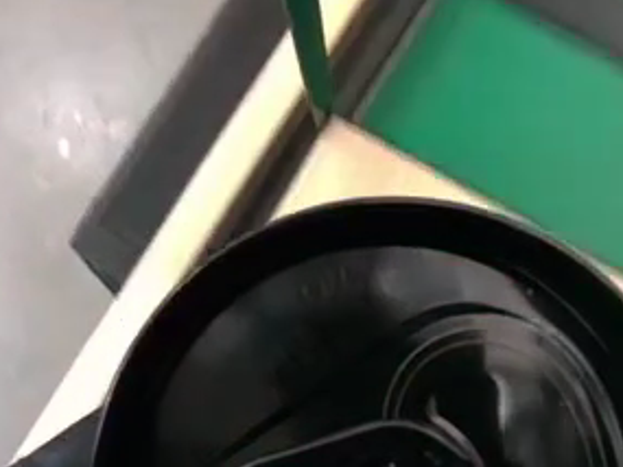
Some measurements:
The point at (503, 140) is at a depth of 11.4 in.
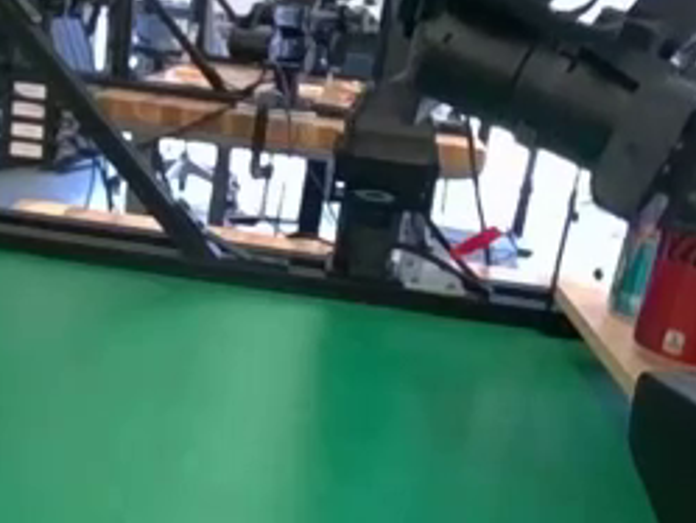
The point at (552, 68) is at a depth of 16.6 in.
